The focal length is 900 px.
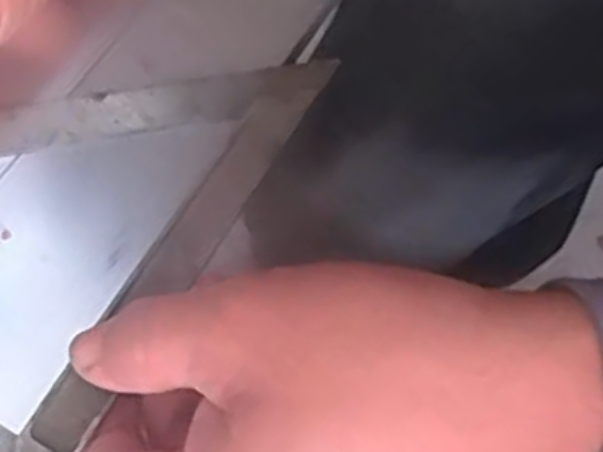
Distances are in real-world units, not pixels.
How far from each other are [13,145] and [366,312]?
0.505ft

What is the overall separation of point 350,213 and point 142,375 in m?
0.174

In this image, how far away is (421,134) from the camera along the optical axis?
40.3 centimetres

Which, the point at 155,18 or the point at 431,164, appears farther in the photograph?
the point at 431,164

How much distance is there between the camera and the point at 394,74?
41.0 centimetres

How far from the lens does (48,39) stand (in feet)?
1.113

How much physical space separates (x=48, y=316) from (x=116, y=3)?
0.139 m

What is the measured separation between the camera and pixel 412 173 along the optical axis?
40.3 cm

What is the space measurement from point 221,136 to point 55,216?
0.069 m

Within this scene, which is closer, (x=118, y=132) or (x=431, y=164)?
(x=118, y=132)

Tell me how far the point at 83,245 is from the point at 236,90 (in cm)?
8.8

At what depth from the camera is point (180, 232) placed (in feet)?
1.003

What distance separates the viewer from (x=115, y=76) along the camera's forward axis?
0.338 meters

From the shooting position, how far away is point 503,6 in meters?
0.408

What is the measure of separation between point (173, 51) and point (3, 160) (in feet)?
0.266

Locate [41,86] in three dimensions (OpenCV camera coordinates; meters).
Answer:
(-0.097, -0.052, 0.328)

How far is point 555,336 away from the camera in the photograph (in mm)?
224

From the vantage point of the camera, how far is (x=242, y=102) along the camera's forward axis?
1.122 feet

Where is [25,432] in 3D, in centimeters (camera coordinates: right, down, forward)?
(-8.2, 6.1, 25.7)

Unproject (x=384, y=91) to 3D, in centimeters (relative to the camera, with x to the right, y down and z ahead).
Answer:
(3.4, -5.8, 40.9)
